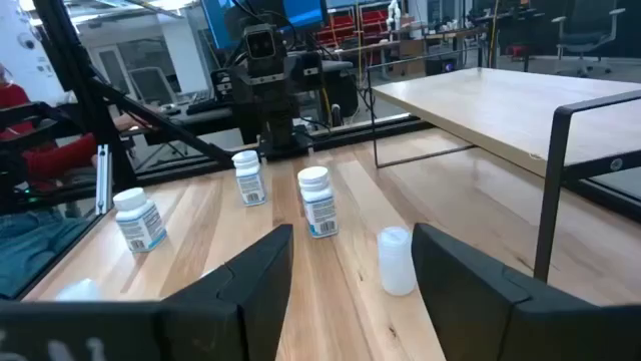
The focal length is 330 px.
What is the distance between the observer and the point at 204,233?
0.490 m

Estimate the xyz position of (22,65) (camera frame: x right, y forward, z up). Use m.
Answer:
(-2.936, 3.144, 1.132)

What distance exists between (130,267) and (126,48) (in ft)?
13.706

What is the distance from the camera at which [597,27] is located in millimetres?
3399

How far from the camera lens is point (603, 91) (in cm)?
31.9

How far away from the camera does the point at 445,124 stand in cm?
32.8

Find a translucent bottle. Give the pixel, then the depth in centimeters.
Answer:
[397,262], 30.5 centimeters

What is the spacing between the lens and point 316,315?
31.1cm

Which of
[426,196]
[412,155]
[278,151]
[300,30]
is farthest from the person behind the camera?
[300,30]

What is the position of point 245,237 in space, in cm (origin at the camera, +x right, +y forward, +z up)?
(-11.0, 46.3, -7.8)

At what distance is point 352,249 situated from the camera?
40.0cm

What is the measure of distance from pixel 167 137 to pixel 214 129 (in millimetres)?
481

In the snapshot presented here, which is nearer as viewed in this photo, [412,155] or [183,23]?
[412,155]

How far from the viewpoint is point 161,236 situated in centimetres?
49.4

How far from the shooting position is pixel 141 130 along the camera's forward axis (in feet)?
2.525

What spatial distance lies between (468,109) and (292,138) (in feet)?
1.569

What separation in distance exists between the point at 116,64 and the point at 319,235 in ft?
14.262

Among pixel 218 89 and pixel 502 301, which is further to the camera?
pixel 218 89
